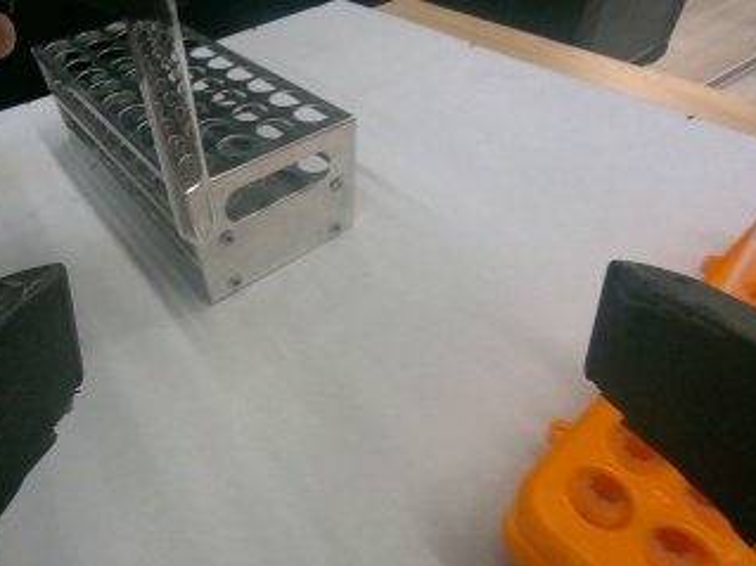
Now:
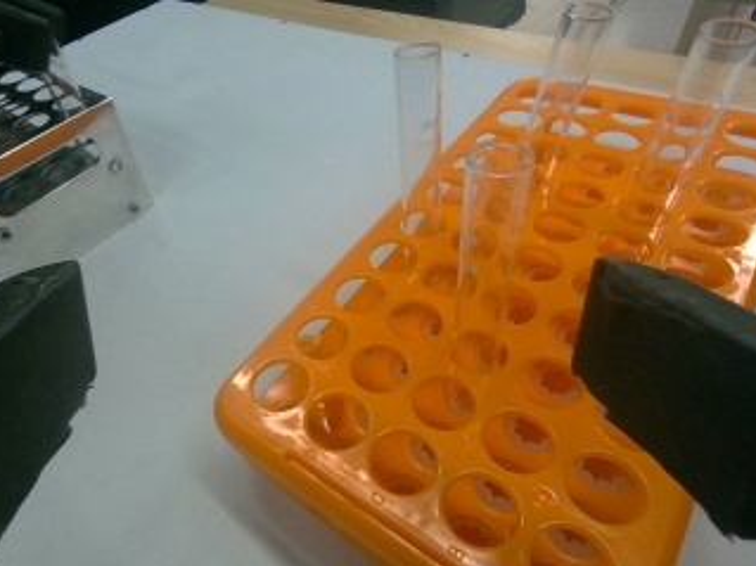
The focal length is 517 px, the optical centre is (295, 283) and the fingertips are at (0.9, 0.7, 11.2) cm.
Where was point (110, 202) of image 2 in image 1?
[319, 219]
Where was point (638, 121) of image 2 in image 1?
out of view
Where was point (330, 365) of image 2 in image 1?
[657, 487]
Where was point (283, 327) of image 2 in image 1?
[586, 427]
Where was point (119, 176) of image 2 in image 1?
[335, 195]
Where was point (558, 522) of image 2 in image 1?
out of view
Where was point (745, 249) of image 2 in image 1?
out of view
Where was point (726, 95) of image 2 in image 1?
out of view
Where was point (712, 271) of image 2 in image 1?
out of view
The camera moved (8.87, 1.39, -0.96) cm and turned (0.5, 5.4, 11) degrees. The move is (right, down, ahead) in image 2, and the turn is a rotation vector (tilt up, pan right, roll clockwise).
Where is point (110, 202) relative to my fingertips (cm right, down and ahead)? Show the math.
In image 1: (319, 219)
Lens distortion: small
With the camera's turn undone = (319, 219) rotated by (-0.5, -5.4, -11) degrees = (258, 225)
Shift in x = 258 - 110 = 148 px
Pixels from centre = 258 - 295 = -37 px
Depth = (focal length × move right - pixels from centre × move ahead) / shift = (517 × 8.87 - (-37) × (-0.96)) / 148 = (4585.79 - 35.52) / 148 = 4550.27 / 148 = 30.7 cm
Right of the camera = (x - centre x) × depth / focal length = (110 - 295) × 30.7 / 517 = -11.0 cm
Down from the camera = (y - centre y) × depth / focal length = (202 - 283) × 30.7 / 517 = -4.8 cm
Offset = (right, down, depth) - fingertips = (-11.0, -4.8, 30.7) - (0.9, 0.7, 11.2) = (-11.9, -5.5, 19.5) cm
Between the fingers? no
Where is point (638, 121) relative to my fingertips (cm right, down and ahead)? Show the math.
In image 1: out of view, so can't triangulate
Depth ≈ 24.5 cm
Right of the camera ≈ 16.4 cm
Down from the camera ≈ -7.8 cm
Offset = (right, down, depth) - fingertips = (16.4, -7.8, 24.5) - (0.9, 0.7, 11.2) = (15.5, -8.5, 13.3) cm
Between the fingers? no
